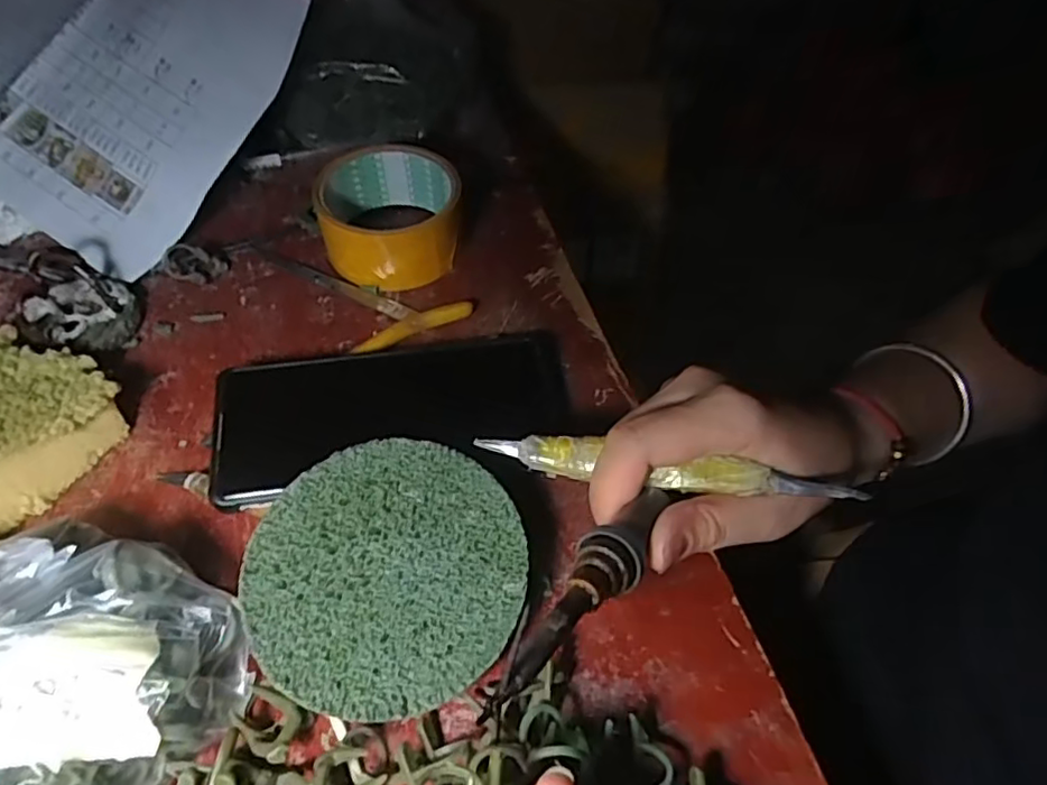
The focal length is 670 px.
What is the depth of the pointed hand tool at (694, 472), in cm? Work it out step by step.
Edge pixels: (478, 447), (851, 487)
True size parallel to the image plane ≈ 15.0 cm
Size in the image = √((851 − 478)² + (487 − 447)²) = 375 px
Depth = focal length × true size / size in the image = 670 × 15.0 / 375 = 26.8 cm
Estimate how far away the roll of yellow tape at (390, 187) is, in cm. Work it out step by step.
Edge pixels: (314, 212), (460, 212)
True size parallel to the image plane ≈ 9.2 cm
Size in the image = 460 − 314 = 146 px
Depth = focal length × true size / size in the image = 670 × 9.2 / 146 = 42.2 cm
